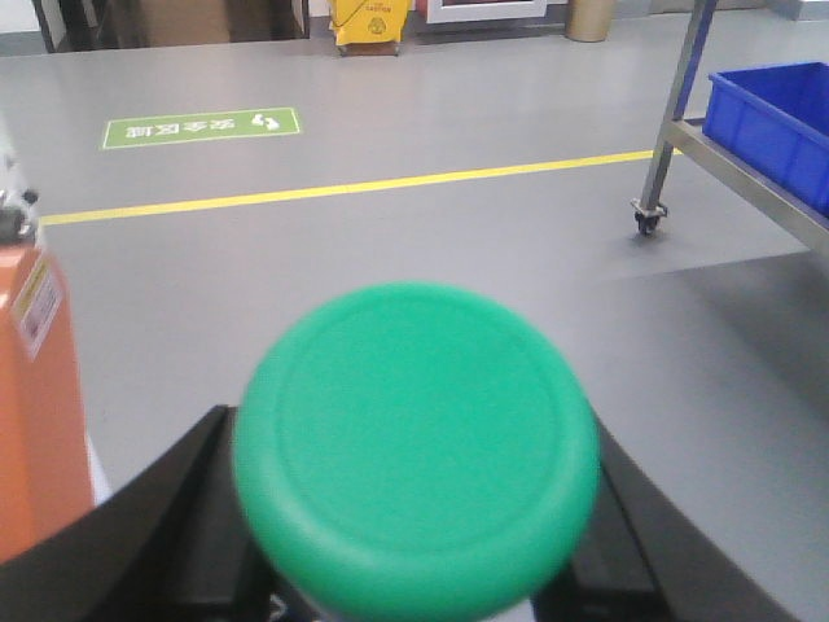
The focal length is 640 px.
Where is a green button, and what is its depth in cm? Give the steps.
Position in the image: (416, 452)
Opposite edges: (235, 452), (597, 452)
Apparent size = 597 − 235 = 362 px
Physical size ≈ 4.5 cm
Distance from the camera = focal length × physical size ÷ apparent size = 640 × 4.5 ÷ 362 = 8.0 cm
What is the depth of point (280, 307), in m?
1.73
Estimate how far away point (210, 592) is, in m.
0.08
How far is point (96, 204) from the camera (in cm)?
218.0
